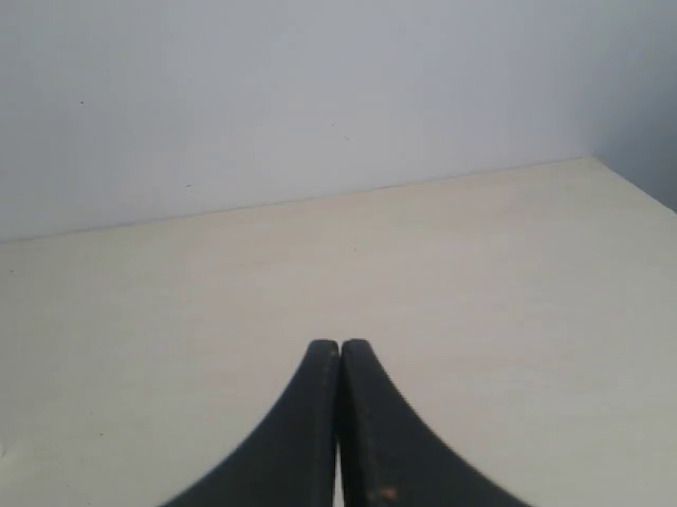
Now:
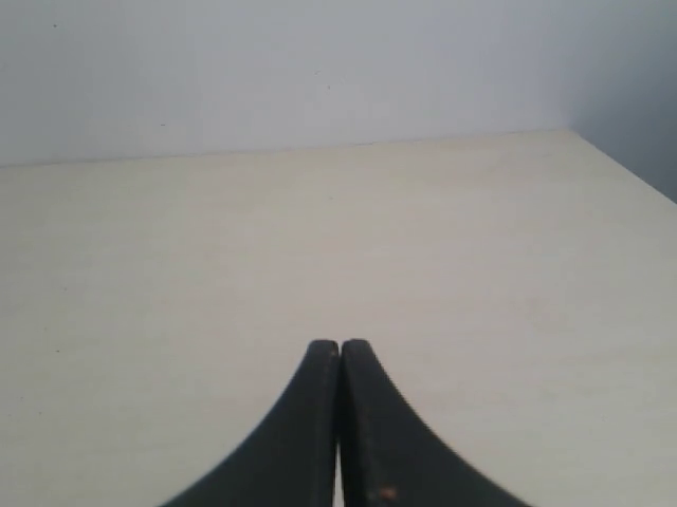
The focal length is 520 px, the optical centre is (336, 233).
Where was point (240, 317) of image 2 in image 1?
[276, 387]
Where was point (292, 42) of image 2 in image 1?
[309, 99]
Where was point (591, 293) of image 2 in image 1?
[628, 342]
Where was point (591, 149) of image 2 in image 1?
[617, 177]
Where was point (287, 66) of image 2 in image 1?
[305, 120]
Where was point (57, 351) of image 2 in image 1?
[104, 433]
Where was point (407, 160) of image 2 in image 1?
[430, 201]
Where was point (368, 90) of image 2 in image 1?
[386, 136]
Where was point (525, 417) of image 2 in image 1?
[568, 488]
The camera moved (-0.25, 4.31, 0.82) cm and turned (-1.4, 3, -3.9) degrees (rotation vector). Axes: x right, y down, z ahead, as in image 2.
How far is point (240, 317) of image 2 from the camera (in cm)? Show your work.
In image 1: (276, 387)
Lens distortion: small
Without the rotation = (276, 387) rotated by (1.4, -3, 3.9) degrees = (239, 369)
Parallax in y = 369 - 317 = 52 px
Pixels from centre = 369 - 233 = 136 px
Depth = (focal length * move down - pixels from centre * move ahead) / parallax = (520 * 4.31 - 136 * 0.82) / 52 = (2241.2 - 111.52) / 52 = 2129.68 / 52 = 41.0 cm
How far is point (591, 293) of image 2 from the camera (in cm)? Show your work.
In image 1: (628, 342)
Lens distortion: small
Without the rotation = (628, 342) rotated by (1.4, -3, 3.9) degrees = (585, 344)
Parallax in y = 344 - 293 = 51 px
Pixels from centre = 344 - 233 = 111 px
Depth = (focal length * move down - pixels from centre * move ahead) / parallax = (520 * 4.31 - 111 * 0.82) / 51 = (2241.2 - 91.02) / 51 = 2150.18 / 51 = 42.2 cm
